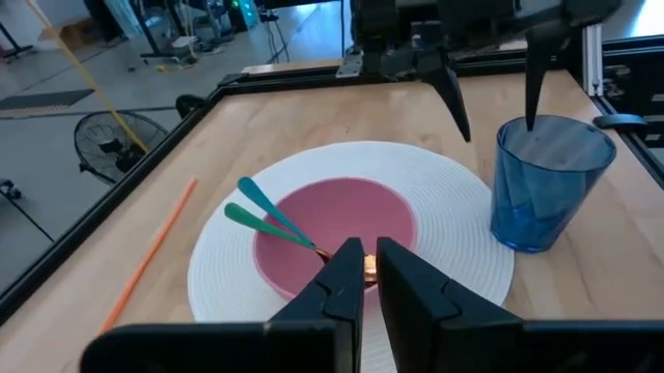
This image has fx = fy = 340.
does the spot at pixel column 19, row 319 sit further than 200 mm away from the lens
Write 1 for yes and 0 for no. 1
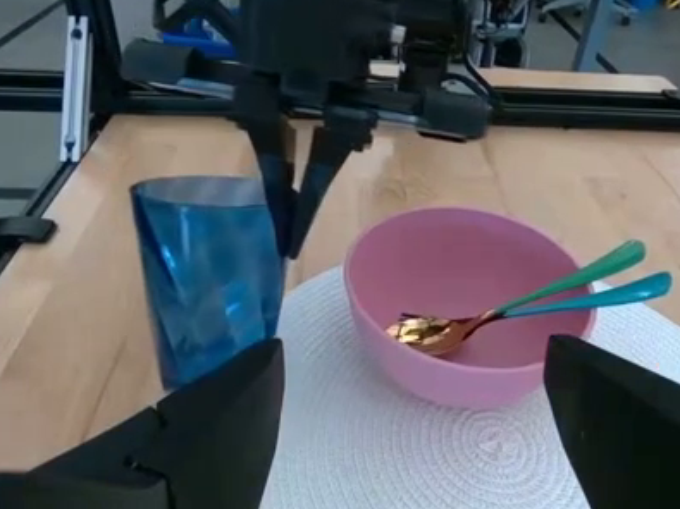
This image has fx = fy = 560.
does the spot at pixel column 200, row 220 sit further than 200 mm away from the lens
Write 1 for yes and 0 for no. 1
